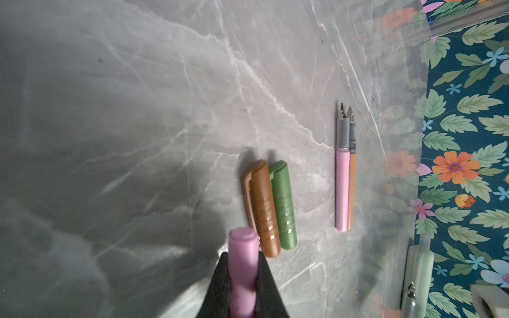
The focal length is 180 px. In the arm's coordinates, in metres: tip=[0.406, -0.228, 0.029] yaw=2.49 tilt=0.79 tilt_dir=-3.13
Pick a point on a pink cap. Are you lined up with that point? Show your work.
Pink cap: pixel (242, 242)
Where the gripper would land, going straight down: (228, 253)
Gap right in the image ≈ -0.014 m (measured in the arm's xy plane; from this camera angle, the point appears right of the landing spot)
Gap up in the image ≈ 0.020 m
Image right, in the arm's axes = (cos(yaw), sin(yaw)) = (cos(2.49), sin(2.49)) = (-0.795, 0.606)
Image up, in the arm's axes = (-sin(yaw), cos(yaw)) = (-0.606, -0.795)
Move = gap right · image right + gap up · image up = -0.014 · (-0.795, 0.606) + 0.020 · (-0.606, -0.795) = (-0.001, -0.024) m
New position = tip + move = (0.406, -0.228) + (-0.001, -0.024) = (0.405, -0.252) m
Distance to move = √((-0.001)² + (-0.024)²) = 0.024 m
Lined up (within 0.02 m)? 0.024 ≥ 0.02, so no
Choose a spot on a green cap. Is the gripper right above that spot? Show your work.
Green cap: pixel (278, 170)
Where the gripper would land, going straight down: (228, 253)
Gap right in the image ≈ 0.029 m
Gap up in the image ≈ 0.045 m
Image right, in the arm's axes = (cos(yaw), sin(yaw)) = (cos(2.49), sin(2.49)) = (-0.795, 0.606)
Image up, in the arm's axes = (-sin(yaw), cos(yaw)) = (-0.606, -0.795)
Move = gap right · image right + gap up · image up = 0.029 · (-0.795, 0.606) + 0.045 · (-0.606, -0.795) = (-0.050, -0.018) m
New position = tip + move = (0.406, -0.228) + (-0.050, -0.018) = (0.356, -0.246) m
Distance to move = √((-0.050)² + (-0.018)²) = 0.053 m
Lined up (within 0.02 m)? 0.053 ≥ 0.02, so no
